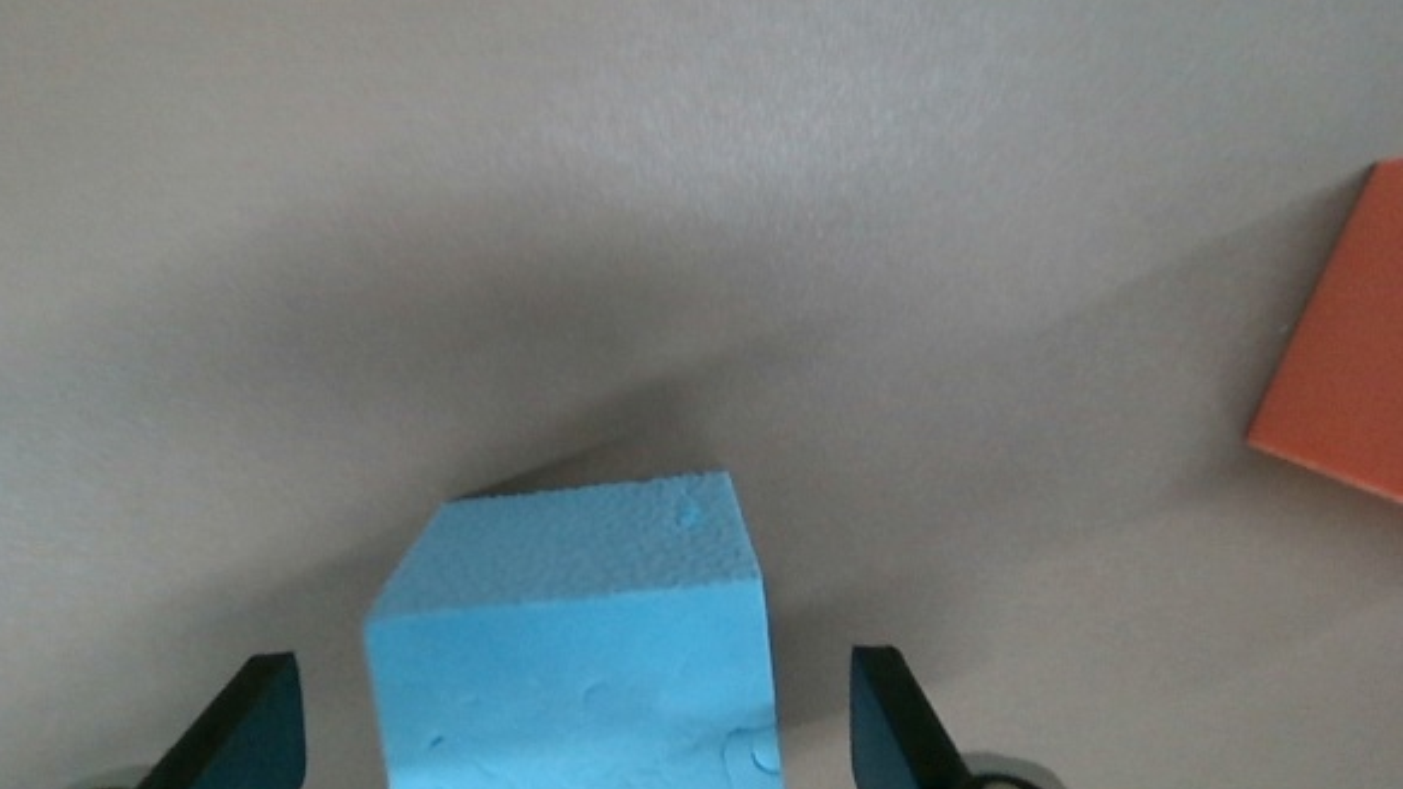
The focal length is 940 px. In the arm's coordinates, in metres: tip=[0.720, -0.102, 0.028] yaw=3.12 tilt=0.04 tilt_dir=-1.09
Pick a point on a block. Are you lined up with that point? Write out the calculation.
Block: pixel (566, 643)
Going straight down, the gripper lands at: (577, 667)
Gap right in the picture ≈ 0.001 m
Gap up in the picture ≈ 0.014 m
Picture right, in the arm's axes = (cos(yaw), sin(yaw)) = (cos(3.12), sin(3.12)) = (-1.000, 0.022)
Picture up, in the arm's axes = (-sin(yaw), cos(yaw)) = (-0.022, -1.000)
Move = gap right × picture right + gap up × picture up = 0.001 × (-1.000, 0.022) + 0.014 × (-0.022, -1.000) = (-0.001, -0.014) m
Goal = tip + move = (0.720, -0.102) + (-0.001, -0.014) = (0.719, -0.116) m
Distance to move = √((-0.001)² + (-0.014)²) = 0.014 m
Lined up (within 0.02 m)? 0.014 < 0.02, so yes
